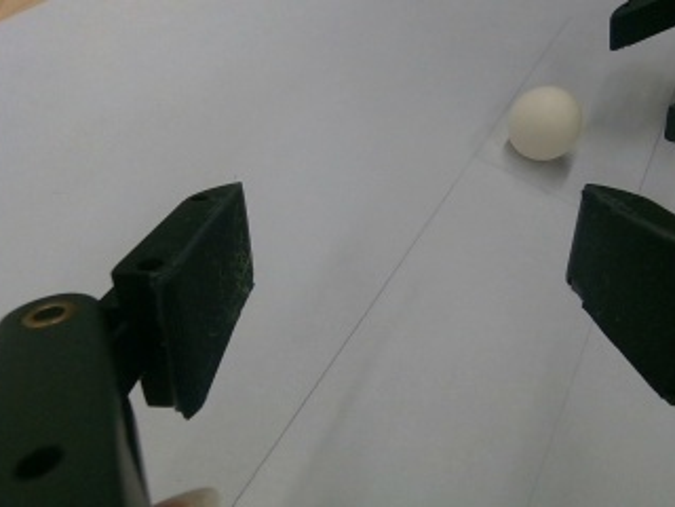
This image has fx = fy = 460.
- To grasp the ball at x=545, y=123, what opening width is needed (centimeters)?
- 3.8cm
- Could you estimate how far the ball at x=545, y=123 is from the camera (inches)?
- 9.5in
